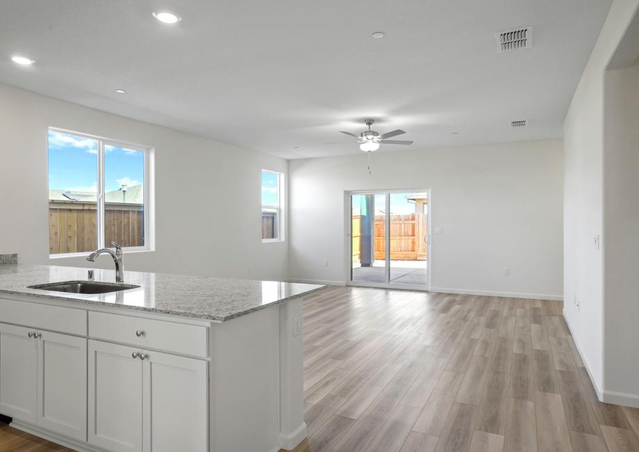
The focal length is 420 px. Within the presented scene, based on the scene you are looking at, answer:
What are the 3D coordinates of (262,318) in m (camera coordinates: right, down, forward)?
(-0.30, 0.48, 2.17)

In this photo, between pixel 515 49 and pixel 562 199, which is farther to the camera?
pixel 562 199

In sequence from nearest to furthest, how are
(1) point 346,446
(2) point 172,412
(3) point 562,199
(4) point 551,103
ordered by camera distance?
(2) point 172,412
(1) point 346,446
(4) point 551,103
(3) point 562,199

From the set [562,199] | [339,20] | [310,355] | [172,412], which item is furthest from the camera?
[562,199]

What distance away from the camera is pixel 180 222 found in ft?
19.9

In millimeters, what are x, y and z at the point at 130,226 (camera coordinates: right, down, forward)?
(-2480, 5, 5492)

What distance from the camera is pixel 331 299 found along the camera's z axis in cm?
688

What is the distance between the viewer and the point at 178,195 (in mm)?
6047

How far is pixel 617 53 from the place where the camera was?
8.64ft

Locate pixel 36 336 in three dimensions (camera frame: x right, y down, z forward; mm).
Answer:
(-1626, 637, 2408)

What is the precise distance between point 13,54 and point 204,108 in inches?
75.1

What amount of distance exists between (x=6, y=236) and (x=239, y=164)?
3.83 metres

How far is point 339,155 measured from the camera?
834cm

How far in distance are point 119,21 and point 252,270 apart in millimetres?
5272

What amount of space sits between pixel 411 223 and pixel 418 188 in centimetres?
69

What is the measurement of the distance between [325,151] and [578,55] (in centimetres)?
493

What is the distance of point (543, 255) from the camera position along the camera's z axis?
22.4 feet

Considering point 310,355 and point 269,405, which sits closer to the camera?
point 269,405

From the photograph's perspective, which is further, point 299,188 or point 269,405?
point 299,188

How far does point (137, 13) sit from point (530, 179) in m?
6.30

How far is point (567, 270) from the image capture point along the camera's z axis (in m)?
5.16

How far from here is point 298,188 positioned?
880 centimetres

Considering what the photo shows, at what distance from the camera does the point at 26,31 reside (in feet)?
9.70
